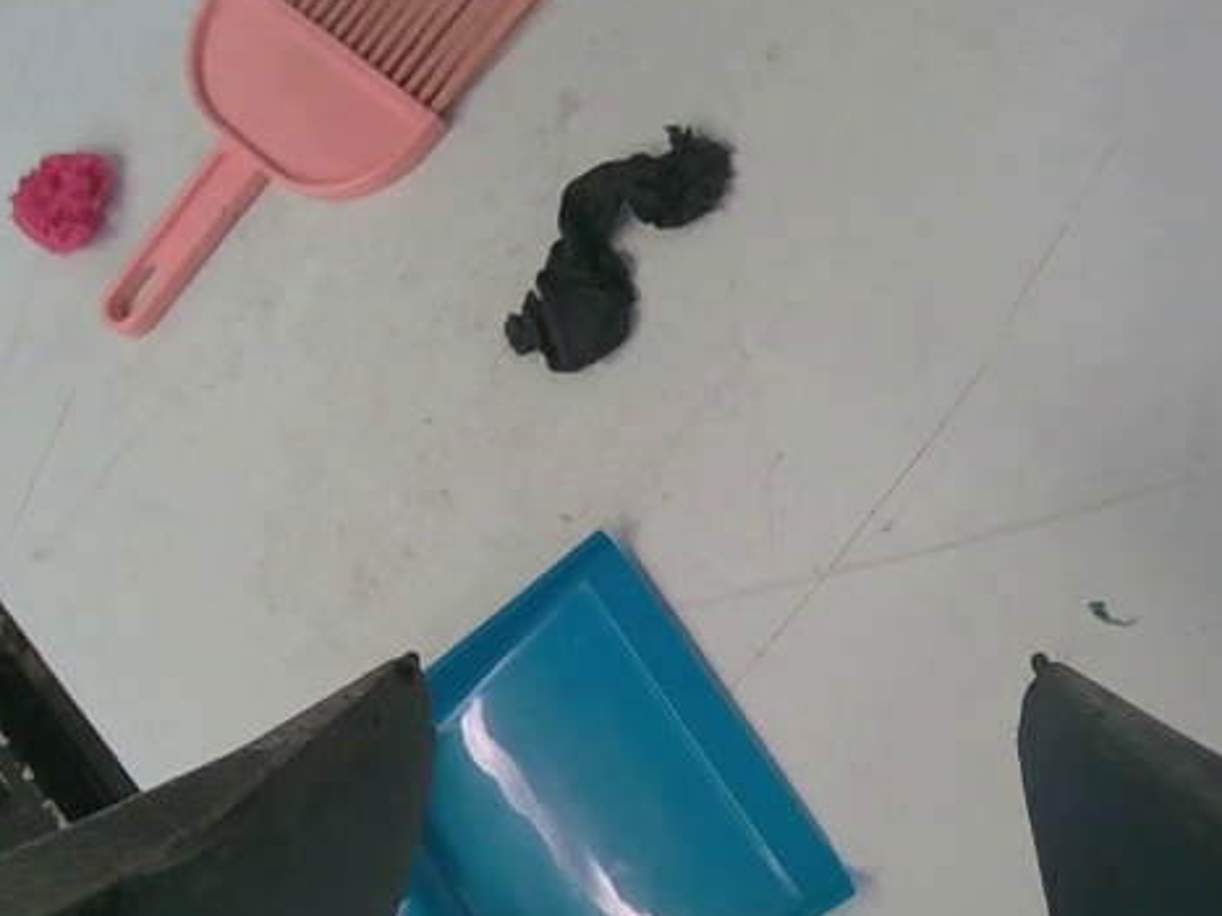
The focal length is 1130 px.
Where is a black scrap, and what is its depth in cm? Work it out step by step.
Location: (665, 187)
Endpoints: (535, 350), (689, 128)
Size in pixels = √((689 − 535)² + (350 − 128)²) = 270 px
Actual size ≈ 8.5 cm
Depth = focal length × actual size ÷ size in pixels = 1130 × 8.5 ÷ 270 = 35.6 cm
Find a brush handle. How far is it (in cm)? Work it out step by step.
Location: (228, 184)
Endpoints: (114, 328), (249, 155)
Size in pixels = √((249 − 114)² + (328 − 155)²) = 219 px
Actual size ≈ 8.1 cm
Depth = focal length × actual size ÷ size in pixels = 1130 × 8.1 ÷ 219 = 41.8 cm
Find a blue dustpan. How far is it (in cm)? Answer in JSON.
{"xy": [629, 859], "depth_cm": 32.6}
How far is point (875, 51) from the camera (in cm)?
34.8
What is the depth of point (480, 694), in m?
0.347
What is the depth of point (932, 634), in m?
0.314
